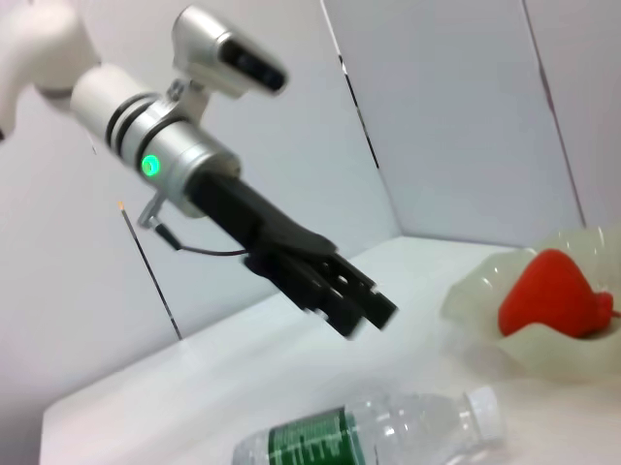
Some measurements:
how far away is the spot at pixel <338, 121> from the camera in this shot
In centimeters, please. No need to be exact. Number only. 95
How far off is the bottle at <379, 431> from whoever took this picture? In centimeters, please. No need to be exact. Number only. 38
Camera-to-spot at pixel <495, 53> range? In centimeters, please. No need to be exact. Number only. 65
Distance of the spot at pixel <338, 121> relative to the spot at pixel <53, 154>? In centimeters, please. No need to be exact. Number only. 43
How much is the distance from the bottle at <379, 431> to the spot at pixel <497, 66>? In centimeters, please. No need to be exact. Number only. 45
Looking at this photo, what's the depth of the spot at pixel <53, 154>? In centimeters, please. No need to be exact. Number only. 81
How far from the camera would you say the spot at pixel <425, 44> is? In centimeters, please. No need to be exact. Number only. 74
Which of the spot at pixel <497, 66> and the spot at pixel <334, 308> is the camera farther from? spot at pixel <497, 66>
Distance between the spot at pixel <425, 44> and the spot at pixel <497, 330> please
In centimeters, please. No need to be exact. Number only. 40
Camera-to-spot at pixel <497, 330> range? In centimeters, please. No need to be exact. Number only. 50
